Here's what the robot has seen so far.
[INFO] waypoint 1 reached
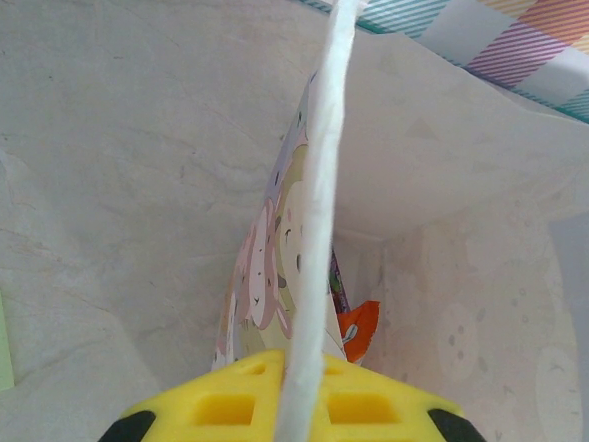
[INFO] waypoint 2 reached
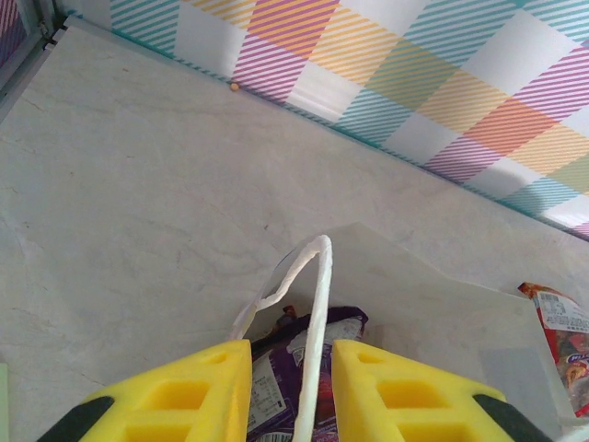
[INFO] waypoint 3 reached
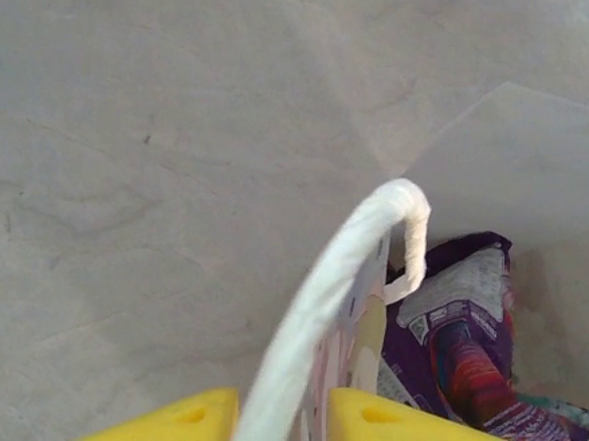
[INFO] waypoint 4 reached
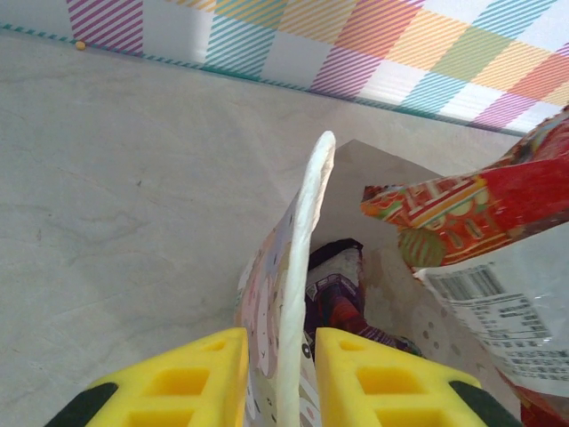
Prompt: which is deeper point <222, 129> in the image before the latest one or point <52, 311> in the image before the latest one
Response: Point <222, 129> in the image before the latest one.

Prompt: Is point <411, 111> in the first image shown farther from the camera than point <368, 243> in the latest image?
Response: Nope.

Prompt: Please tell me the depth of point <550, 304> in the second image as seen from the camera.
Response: Around 51.9 cm.

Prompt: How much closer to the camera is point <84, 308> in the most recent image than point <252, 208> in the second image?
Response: 12.3 cm.

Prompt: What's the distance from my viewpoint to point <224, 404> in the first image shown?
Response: Around 7.0 cm.

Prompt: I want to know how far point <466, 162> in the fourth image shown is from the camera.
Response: Around 63.4 cm.

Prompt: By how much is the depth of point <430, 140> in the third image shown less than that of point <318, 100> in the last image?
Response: 12.0 cm.

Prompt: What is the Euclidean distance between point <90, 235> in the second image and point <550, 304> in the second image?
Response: Around 61.4 cm.

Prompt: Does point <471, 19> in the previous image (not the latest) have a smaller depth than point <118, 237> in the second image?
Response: Nope.

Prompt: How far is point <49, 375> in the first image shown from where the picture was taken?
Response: Around 29.6 cm.

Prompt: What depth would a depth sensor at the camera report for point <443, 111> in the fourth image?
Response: Around 66.1 cm.

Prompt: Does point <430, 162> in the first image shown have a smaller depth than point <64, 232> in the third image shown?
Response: Yep.

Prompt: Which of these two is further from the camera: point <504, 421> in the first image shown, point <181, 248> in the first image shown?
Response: Point <181, 248> in the first image shown.

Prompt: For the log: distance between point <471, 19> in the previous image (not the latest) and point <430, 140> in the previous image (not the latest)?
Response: Around 14.1 cm.

